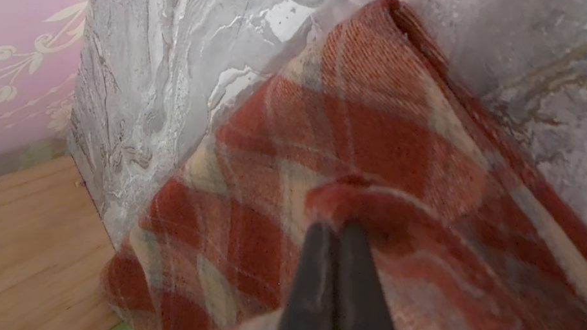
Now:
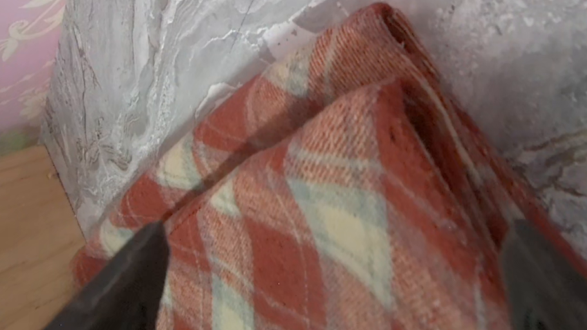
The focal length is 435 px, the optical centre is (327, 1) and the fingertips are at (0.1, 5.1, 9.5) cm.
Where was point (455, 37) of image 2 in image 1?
out of view
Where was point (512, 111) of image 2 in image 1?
[491, 53]
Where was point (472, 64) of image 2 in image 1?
[453, 14]
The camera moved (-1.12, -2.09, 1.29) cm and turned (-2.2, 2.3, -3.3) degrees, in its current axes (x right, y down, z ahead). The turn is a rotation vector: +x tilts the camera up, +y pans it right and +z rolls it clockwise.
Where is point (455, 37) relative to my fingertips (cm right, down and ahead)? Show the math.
Same point in image 1: out of view, so can't triangulate
Depth by eye ≈ 16.4 cm
Right of the camera = (x - centre x) × depth / focal length = (455 - 327) × 16.4 / 435 = 4.8 cm
Down from the camera = (y - centre y) × depth / focal length = (37 - 1) × 16.4 / 435 = 1.4 cm
From the fingertips = (right, down, depth) - fingertips = (4.8, 1.4, 16.4) - (0.1, 5.1, 9.5) = (4.7, -3.7, 6.9) cm
Between the fingers? no
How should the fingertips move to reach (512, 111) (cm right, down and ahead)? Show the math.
Same point in image 1: (491, 53)
Lens distortion: small
With the camera's turn undone = (491, 53) rotated by (2.2, -2.3, 3.3) degrees = (468, 44)
Shift in y = 44 - 111 = -67 px
Pixels from centre = 44 - 1 = 43 px
Depth = (focal length × move down - pixels from centre × move ahead) / shift = (435 × (-2.09) - 43 × 1.29) / (-67) = (-909.15 - 55.47) / (-67) = -964.62 / (-67) = 14.4 cm
Right of the camera ≈ 6.1 cm
Down from the camera ≈ 3.4 cm
From the fingertips = (right, down, depth) - fingertips = (6.1, 3.4, 14.4) - (0.1, 5.1, 9.5) = (6.0, -1.7, 4.9) cm
Between the fingers? no
